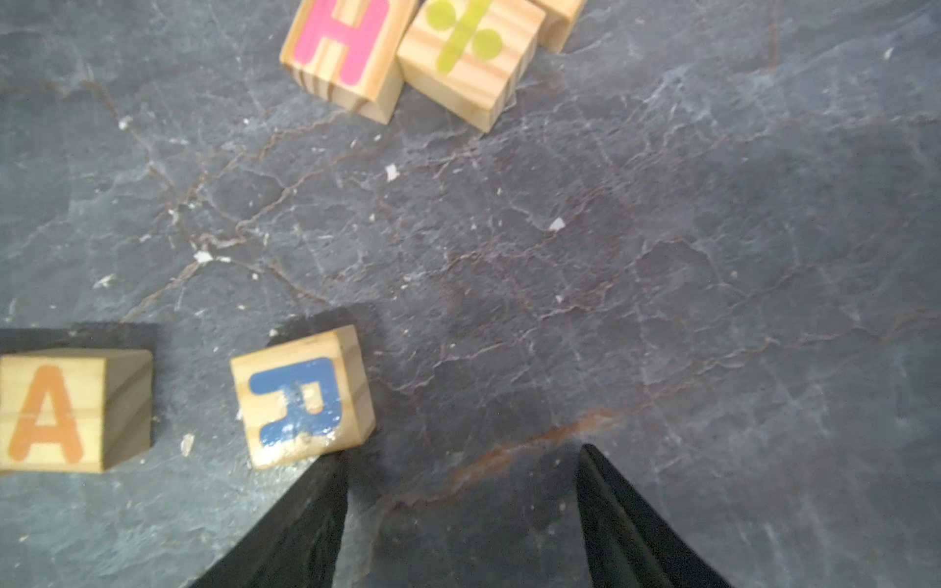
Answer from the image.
What is the distance that the fingertips are from the sign block at pixel (x=76, y=403) in inches? Digits only.
4.3
